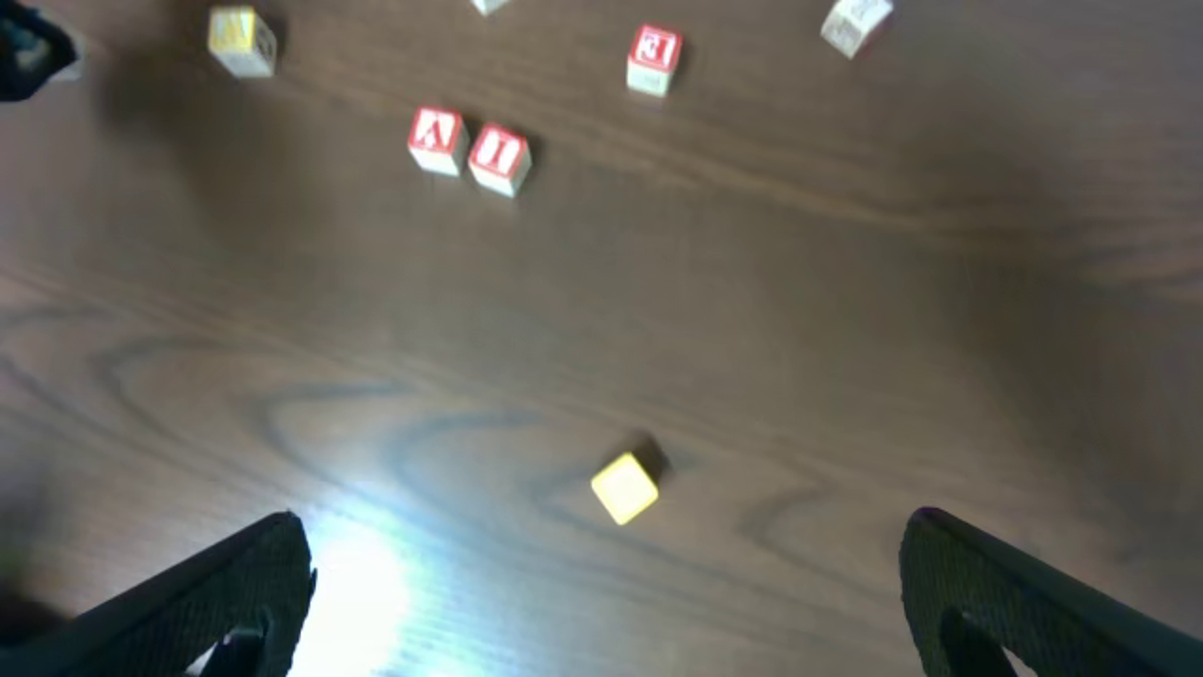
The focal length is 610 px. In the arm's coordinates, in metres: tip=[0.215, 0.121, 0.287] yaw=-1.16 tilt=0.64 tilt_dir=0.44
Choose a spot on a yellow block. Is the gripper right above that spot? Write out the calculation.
Yellow block: at (624, 488)
Going straight down, the gripper lands at: (606, 492)
Offset right in the picture: about 0.011 m
Offset up in the picture: about 0.003 m
Picture right, in the arm's axes = (cos(yaw), sin(yaw)) = (cos(-1.16), sin(-1.16)) = (0.399, -0.917)
Picture up, in the arm's axes = (-sin(yaw), cos(yaw)) = (0.917, 0.399)
Move = offset right * picture right + offset up * picture up = 0.011 * (0.399, -0.917) + 0.003 * (0.917, 0.399) = (0.007, -0.009) m
Target = tip + move = (0.215, 0.121) + (0.007, -0.009) = (0.222, 0.112) m
Length of the move = sqrt(0.007^2 + (-0.009)^2) = 0.011 m
Lined up (within 0.02 m)? 0.011 < 0.02, so yes
